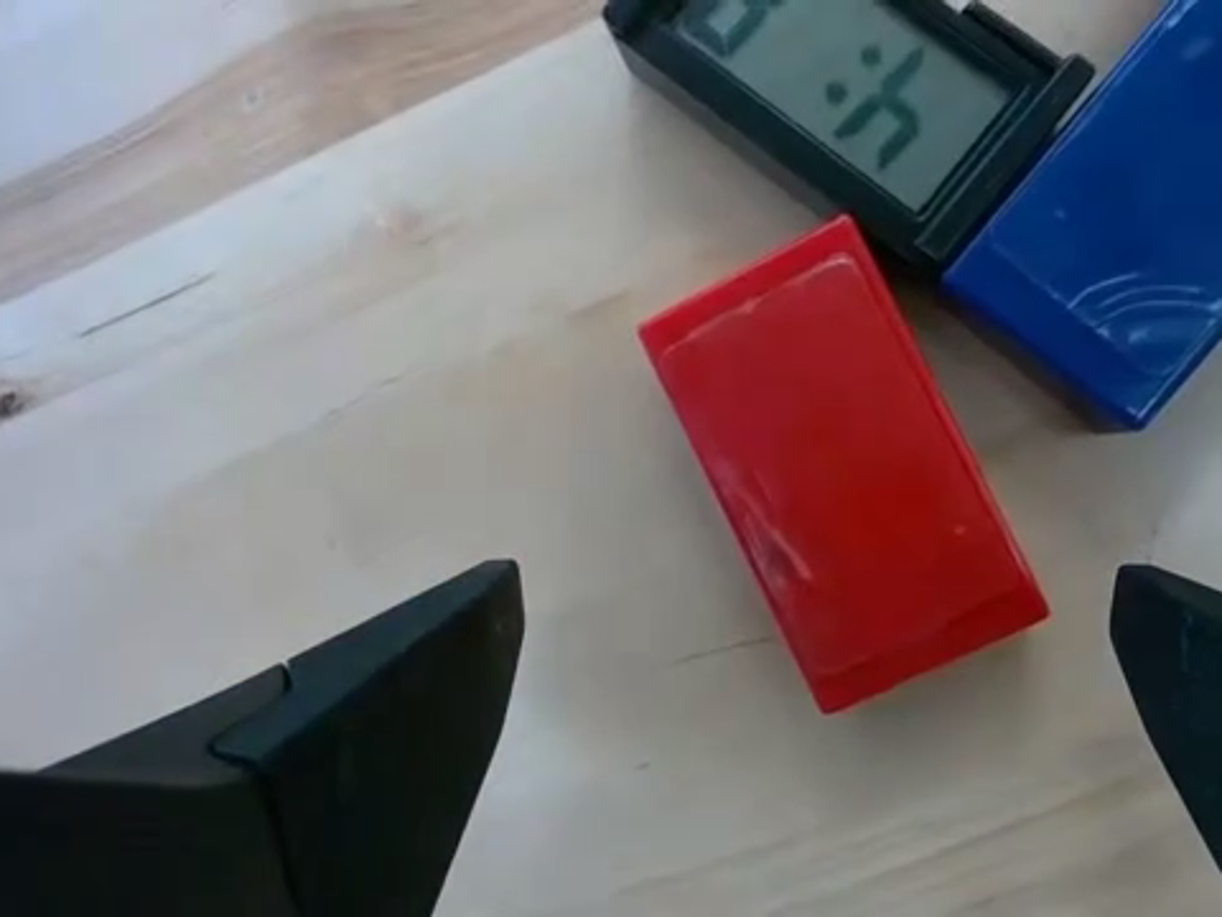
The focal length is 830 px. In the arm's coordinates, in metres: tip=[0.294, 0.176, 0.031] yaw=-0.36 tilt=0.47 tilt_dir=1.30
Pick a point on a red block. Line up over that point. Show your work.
Red block: pixel (846, 497)
Spot straight below the gripper: (810, 607)
Gap right in the picture ≈ 0.005 m
Gap up in the picture ≈ 0.015 m
Picture right, in the arm's axes = (cos(yaw), sin(yaw)) = (cos(-0.36), sin(-0.36)) = (0.936, -0.352)
Picture up, in the arm's axes = (-sin(yaw), cos(yaw)) = (0.352, 0.936)
Move = gap right × picture right + gap up × picture up = 0.005 × (0.936, -0.352) + 0.015 × (0.352, 0.936) = (0.010, 0.012) m
New position = tip + move = (0.294, 0.176) + (0.010, 0.012) = (0.304, 0.188) m
Length of the move = √(0.010² + 0.012²) = 0.016 m
Lined up before the move (within 0.02 m)? 0.016 < 0.02, so yes
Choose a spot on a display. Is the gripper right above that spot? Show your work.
Display: pixel (871, 103)
Spot straight below the gripper: (810, 607)
Gap right in the picture ≈ 0.009 m
Gap up in the picture ≈ 0.070 m
Picture right, in the arm's axes = (cos(yaw), sin(yaw)) = (cos(-0.36), sin(-0.36)) = (0.936, -0.352)
Picture up, in the arm's axes = (-sin(yaw), cos(yaw)) = (0.352, 0.936)
Move = gap right × picture right + gap up × picture up = 0.009 × (0.936, -0.352) + 0.070 × (0.352, 0.936) = (0.033, 0.062) m
New position = tip + move = (0.294, 0.176) + (0.033, 0.062) = (0.327, 0.238) m
Length of the move = √(0.033² + 0.062²) = 0.070 m
Lined up (within 0.02 m)? 0.070 ≥ 0.02, so no
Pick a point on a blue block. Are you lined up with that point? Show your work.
Blue block: pixel (1190, 189)
Spot straight below the gripper: (810, 607)
Gap right in the picture ≈ 0.049 m
Gap up in the picture ≈ 0.054 m
Picture right, in the arm's axes = (cos(yaw), sin(yaw)) = (cos(-0.36), sin(-0.36)) = (0.936, -0.352)
Picture up, in the arm's axes = (-sin(yaw), cos(yaw)) = (0.352, 0.936)
Move = gap right × picture right + gap up × picture up = 0.049 × (0.936, -0.352) + 0.054 × (0.352, 0.936) = (0.065, 0.033) m
New position = tip + move = (0.294, 0.176) + (0.065, 0.033) = (0.359, 0.209) m
Length of the move = √(0.065² + 0.033²) = 0.073 m
Lined up (within 0.02 m)? 0.073 ≥ 0.02, so no
